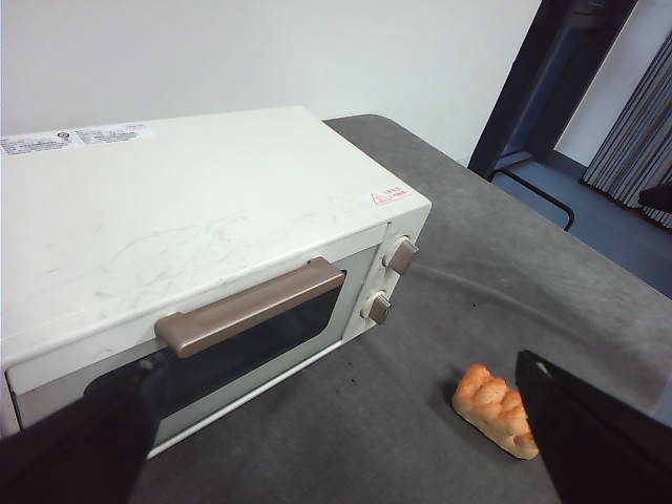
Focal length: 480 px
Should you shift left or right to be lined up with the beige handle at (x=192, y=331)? left
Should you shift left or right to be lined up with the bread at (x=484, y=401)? right
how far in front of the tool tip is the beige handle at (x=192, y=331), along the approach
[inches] 5.6 in ahead.
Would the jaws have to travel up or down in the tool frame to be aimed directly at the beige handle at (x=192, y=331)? It's down in the gripper's frame.
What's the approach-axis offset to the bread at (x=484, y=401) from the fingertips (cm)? That'd be 31.4 cm.
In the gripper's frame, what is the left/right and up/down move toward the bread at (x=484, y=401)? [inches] It's 5.8 in right and 10.0 in down in the gripper's frame.
